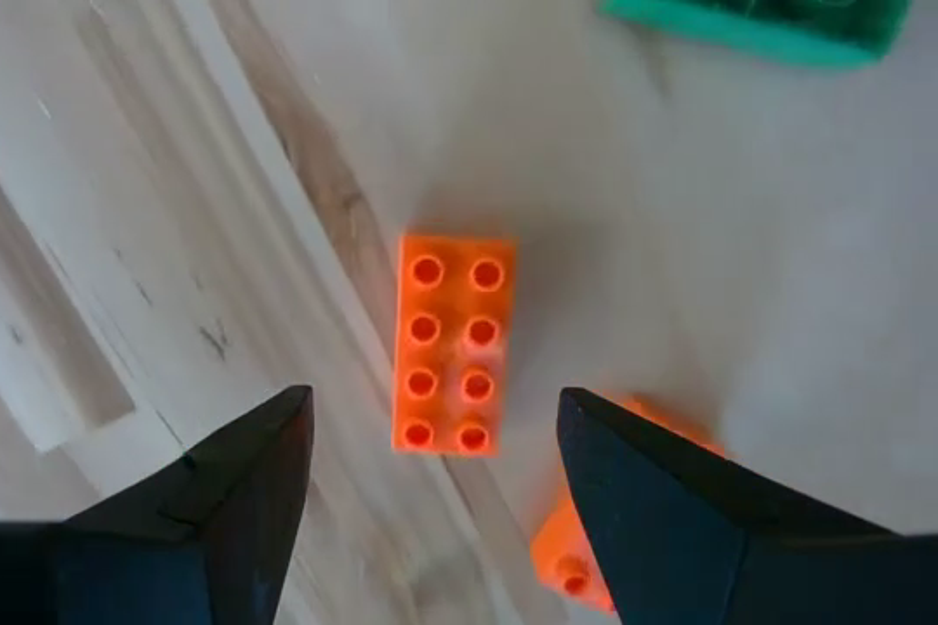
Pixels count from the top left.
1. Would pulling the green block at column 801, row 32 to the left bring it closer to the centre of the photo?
yes
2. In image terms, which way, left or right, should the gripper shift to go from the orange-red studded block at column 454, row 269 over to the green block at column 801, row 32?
right
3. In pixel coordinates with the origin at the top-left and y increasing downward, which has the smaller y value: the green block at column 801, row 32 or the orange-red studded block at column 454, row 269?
the green block
